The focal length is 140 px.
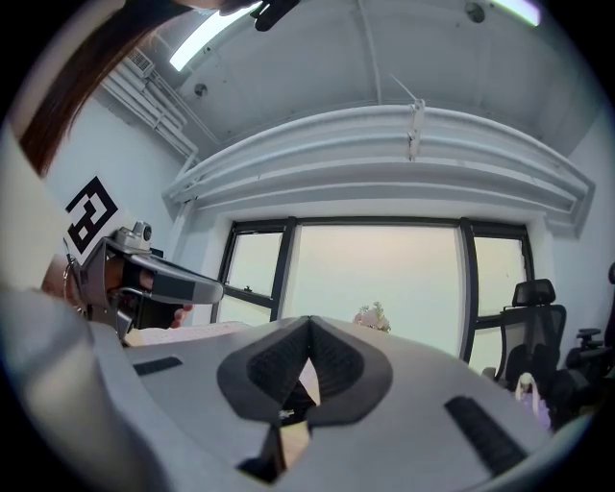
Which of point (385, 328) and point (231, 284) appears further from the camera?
point (231, 284)

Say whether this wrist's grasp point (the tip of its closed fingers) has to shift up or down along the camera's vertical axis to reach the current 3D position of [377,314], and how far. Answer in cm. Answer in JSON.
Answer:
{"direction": "down", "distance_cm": 24.7}

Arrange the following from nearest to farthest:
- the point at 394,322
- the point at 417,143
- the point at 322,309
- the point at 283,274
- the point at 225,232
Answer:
the point at 417,143 → the point at 394,322 → the point at 322,309 → the point at 283,274 → the point at 225,232

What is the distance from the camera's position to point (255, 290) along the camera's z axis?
154.5 centimetres

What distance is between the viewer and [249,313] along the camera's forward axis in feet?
4.739

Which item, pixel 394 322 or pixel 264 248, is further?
pixel 264 248

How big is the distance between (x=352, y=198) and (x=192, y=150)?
253.4 cm

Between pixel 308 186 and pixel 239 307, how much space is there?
4.942 ft

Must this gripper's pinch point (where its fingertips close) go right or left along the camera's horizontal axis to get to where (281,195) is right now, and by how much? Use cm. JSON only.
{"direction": "left", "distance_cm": 28.6}

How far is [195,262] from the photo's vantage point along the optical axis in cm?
158.6

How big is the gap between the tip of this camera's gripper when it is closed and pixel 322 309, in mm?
1268

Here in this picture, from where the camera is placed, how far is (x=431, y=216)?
3.564 feet

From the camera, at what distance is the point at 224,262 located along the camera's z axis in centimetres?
175.6

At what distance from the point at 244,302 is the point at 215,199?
148.9 cm

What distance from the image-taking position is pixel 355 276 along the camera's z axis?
1.249 meters

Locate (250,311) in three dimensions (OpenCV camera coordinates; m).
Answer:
(-0.662, 0.721, 1.447)

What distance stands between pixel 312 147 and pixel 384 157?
0.519m

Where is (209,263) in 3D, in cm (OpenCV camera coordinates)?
(-126.0, 22.0, 158.0)

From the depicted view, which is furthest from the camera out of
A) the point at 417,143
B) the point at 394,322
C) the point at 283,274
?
the point at 283,274

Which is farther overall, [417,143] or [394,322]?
[394,322]

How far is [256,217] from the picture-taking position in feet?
5.595

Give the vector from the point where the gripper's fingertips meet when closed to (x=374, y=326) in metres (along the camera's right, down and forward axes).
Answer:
(0.276, 0.288, 0.437)

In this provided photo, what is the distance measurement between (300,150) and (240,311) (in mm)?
1720

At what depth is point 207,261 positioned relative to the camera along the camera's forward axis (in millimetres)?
1559

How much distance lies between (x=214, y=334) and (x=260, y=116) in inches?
105.35

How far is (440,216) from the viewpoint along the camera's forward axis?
1048mm

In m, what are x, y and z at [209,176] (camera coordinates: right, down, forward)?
(-1.150, -0.796, 1.371)
